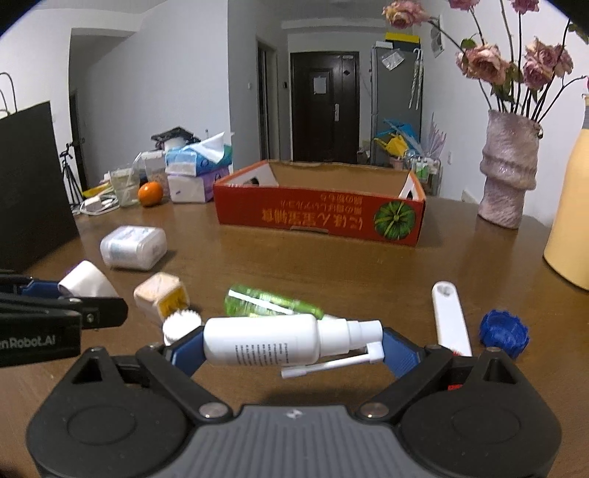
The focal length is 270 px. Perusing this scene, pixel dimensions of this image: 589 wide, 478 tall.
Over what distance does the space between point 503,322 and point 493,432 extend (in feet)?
0.748

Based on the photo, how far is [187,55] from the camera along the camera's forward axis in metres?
2.140

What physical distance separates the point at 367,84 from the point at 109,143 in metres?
4.056

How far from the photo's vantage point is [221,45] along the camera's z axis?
2054 mm

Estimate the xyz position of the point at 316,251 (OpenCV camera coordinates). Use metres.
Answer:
(0.027, -0.018, 0.361)

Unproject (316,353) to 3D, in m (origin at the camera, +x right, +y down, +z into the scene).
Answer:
(0.010, 0.041, 0.124)

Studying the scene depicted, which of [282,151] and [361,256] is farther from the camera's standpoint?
[282,151]

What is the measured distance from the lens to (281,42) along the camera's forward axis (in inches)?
132.17

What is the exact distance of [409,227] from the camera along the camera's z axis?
0.356m

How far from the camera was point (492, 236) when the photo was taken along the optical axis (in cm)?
40.6

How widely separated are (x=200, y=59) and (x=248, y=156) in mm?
1360

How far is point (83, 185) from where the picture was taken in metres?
3.276

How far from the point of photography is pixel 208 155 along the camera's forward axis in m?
0.538

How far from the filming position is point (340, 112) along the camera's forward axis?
407.2cm

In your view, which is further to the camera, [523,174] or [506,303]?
[523,174]

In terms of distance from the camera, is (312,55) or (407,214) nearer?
(407,214)

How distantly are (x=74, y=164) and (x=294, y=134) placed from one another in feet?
11.728

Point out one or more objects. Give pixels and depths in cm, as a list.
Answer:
- white brush handle (451, 318): 21.2 cm
- blue cap (503, 332): 19.2 cm
- white spray bottle (274, 339): 12.3 cm
